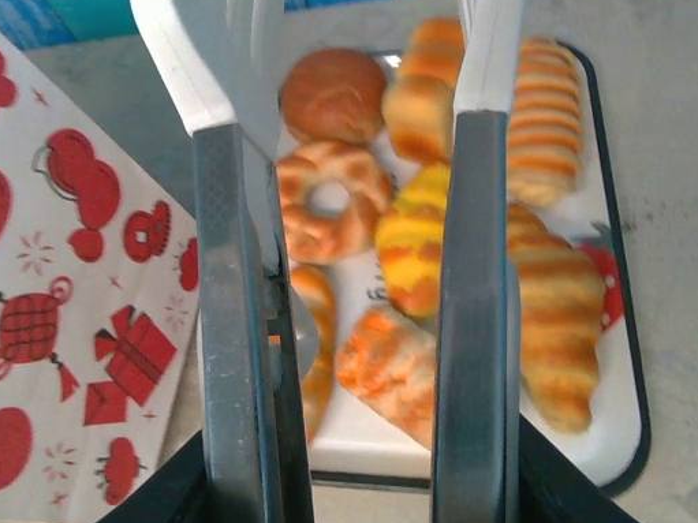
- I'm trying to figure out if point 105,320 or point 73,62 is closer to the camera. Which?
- point 105,320
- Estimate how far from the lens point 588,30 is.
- 45.6 centimeters
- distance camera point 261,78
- 9.1 centimeters
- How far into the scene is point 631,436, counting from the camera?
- 30.9 centimeters
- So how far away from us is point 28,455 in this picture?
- 26.7 centimeters
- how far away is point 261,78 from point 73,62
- 60.9 centimeters
